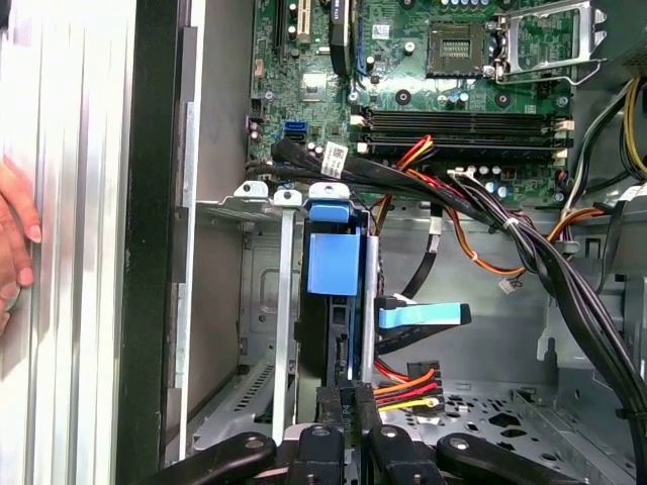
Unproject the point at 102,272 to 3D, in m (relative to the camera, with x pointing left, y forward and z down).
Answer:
(0.191, 0.349, 0.022)

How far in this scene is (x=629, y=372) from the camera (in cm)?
19.0

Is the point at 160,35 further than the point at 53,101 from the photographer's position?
No

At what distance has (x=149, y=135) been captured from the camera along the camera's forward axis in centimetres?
16.2

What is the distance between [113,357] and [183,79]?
0.275 meters

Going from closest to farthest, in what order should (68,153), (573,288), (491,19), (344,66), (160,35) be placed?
(160,35) → (573,288) → (344,66) → (491,19) → (68,153)

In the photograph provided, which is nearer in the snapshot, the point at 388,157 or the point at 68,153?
the point at 388,157

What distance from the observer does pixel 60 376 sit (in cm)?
35.2

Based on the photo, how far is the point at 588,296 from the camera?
0.214 metres

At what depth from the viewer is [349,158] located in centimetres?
24.0

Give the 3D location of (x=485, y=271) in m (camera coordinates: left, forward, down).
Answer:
(-0.131, 0.319, 0.020)

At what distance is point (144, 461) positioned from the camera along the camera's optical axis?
0.534 ft

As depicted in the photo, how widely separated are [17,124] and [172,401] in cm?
32.9

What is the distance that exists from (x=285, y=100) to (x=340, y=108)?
0.044 metres

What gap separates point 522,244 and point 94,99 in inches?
14.22

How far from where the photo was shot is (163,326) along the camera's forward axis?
162mm

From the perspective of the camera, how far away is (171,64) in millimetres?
161
